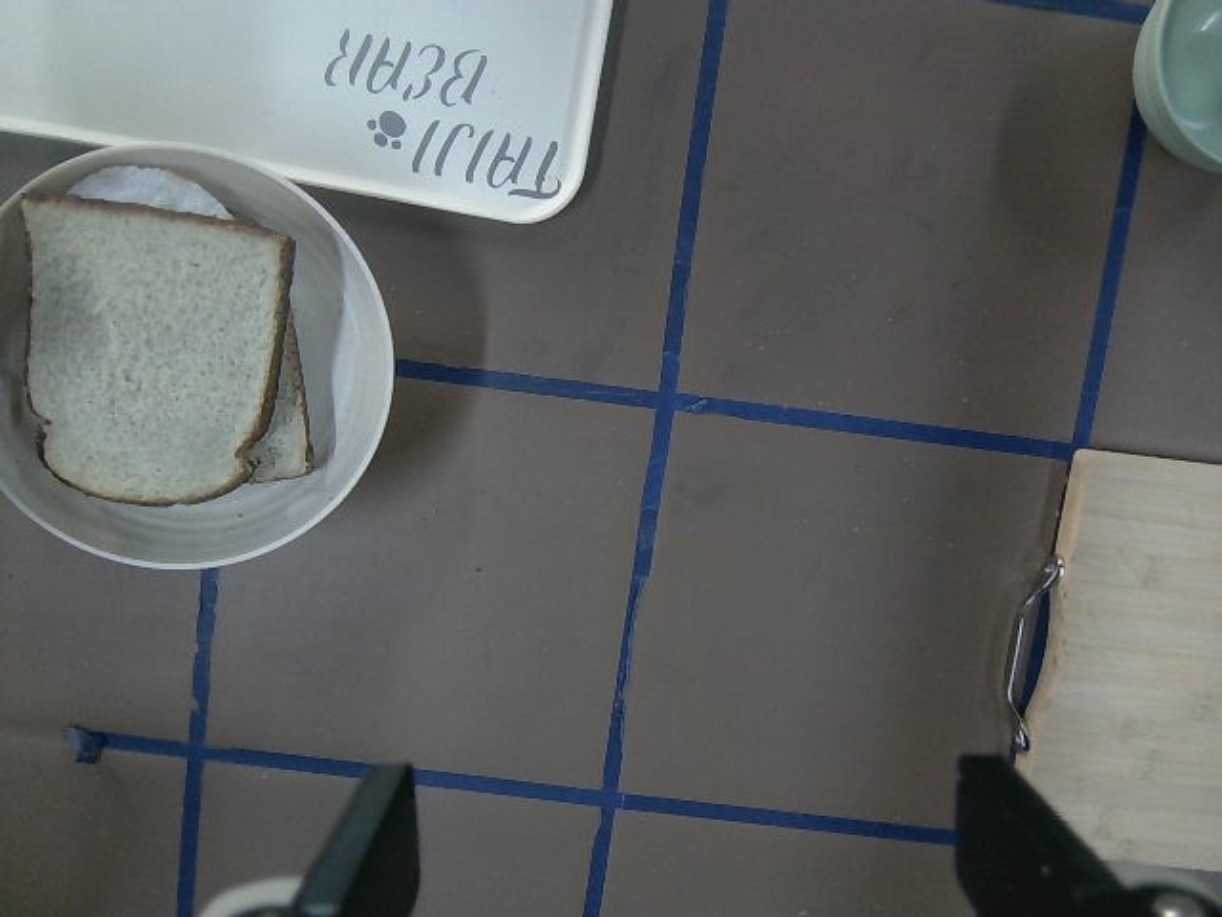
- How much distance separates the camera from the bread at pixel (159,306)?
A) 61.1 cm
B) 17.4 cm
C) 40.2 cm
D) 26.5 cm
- C
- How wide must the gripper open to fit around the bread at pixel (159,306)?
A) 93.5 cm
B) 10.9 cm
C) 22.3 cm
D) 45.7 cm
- B
